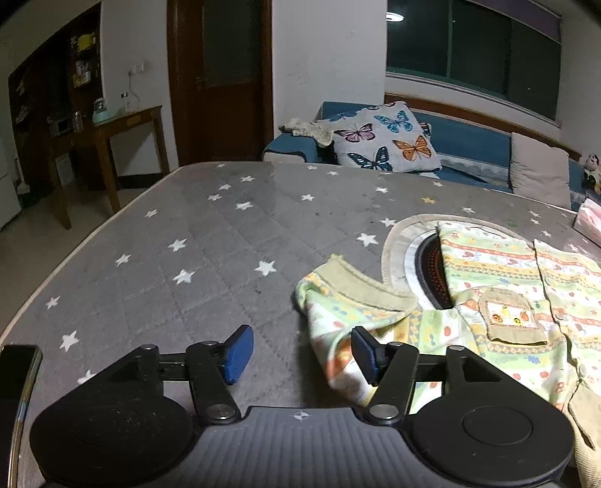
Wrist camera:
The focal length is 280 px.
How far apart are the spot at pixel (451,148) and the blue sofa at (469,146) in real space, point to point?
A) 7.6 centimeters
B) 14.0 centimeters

B)

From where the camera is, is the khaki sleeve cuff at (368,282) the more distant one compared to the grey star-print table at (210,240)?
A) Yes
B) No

B)

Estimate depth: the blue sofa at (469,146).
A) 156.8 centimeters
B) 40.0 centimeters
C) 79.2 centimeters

A)

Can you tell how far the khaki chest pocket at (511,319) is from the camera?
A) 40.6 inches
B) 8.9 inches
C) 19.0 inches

B)

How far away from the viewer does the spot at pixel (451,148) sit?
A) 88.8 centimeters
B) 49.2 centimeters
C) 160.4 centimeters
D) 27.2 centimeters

C)

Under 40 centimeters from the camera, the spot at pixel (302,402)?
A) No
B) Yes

B)

